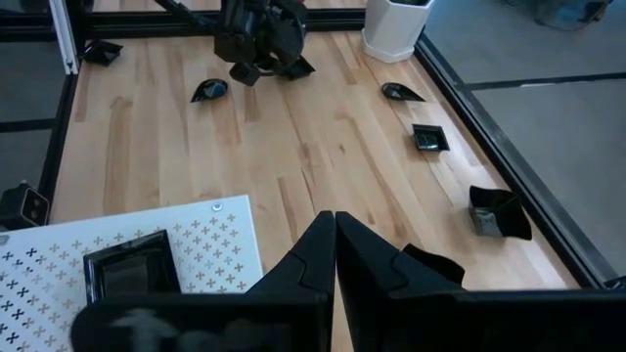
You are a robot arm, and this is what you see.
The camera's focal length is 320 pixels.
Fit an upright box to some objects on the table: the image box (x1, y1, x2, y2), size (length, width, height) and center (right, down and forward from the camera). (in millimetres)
- small black square dish: [469, 186, 532, 241], [81, 79, 34], [291, 65, 507] mm
- small black square dish: [413, 124, 449, 152], [59, 55, 15], [220, -68, 602] mm

